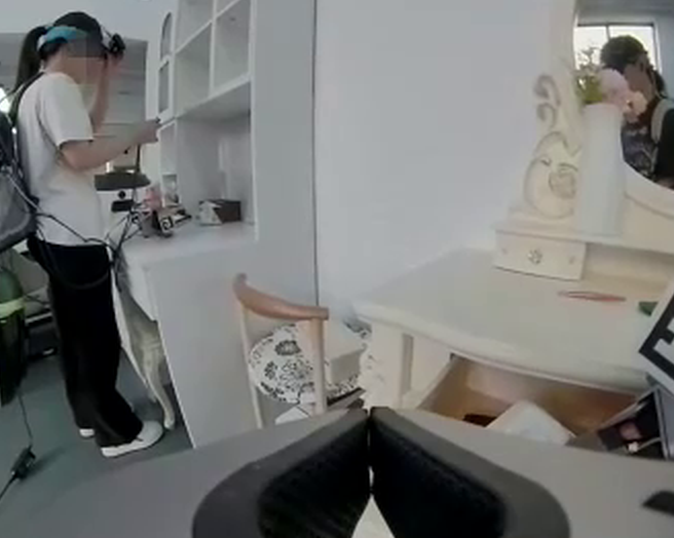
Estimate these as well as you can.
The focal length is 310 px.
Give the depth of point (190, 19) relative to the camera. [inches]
Roughly 45.3 in from the viewpoint.
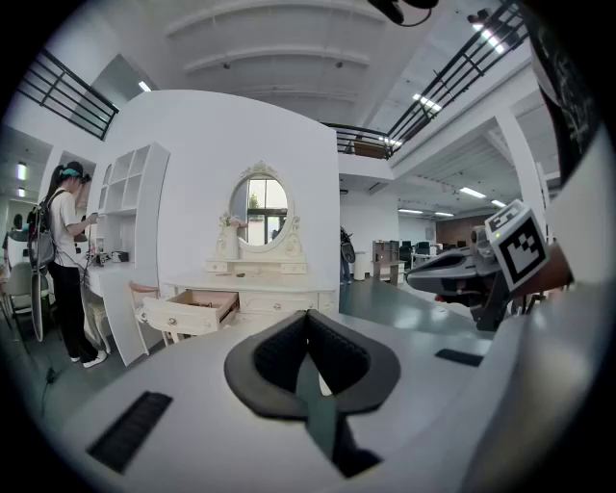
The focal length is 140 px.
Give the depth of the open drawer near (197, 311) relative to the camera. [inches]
Roughly 17.4 in from the viewpoint.
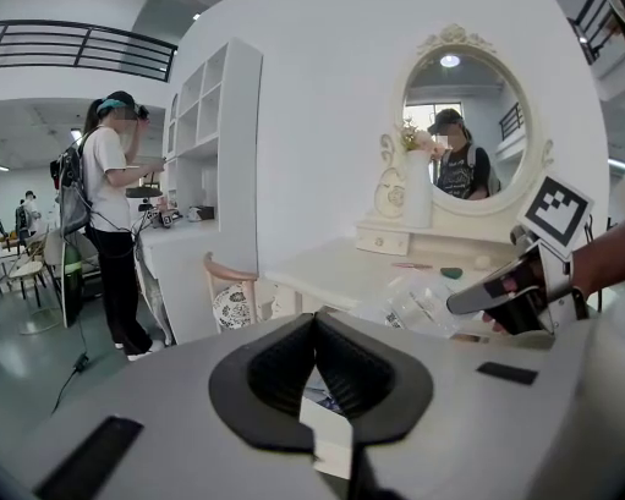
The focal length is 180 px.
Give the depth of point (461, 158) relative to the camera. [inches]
Roughly 18.6 in from the viewpoint.
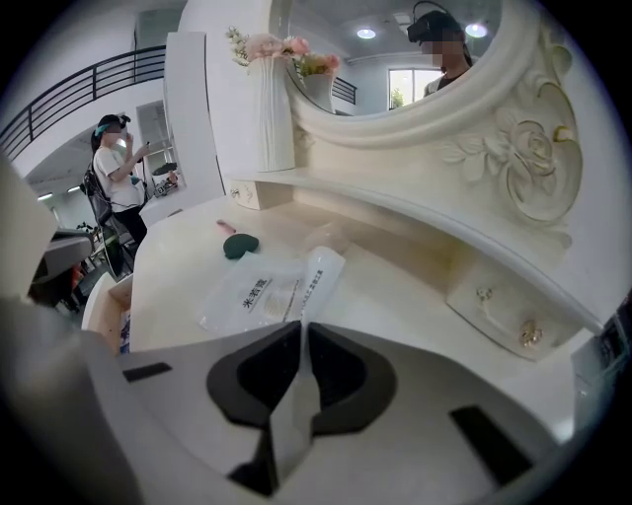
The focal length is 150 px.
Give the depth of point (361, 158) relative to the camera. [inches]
Roughly 8.8 in from the viewpoint.
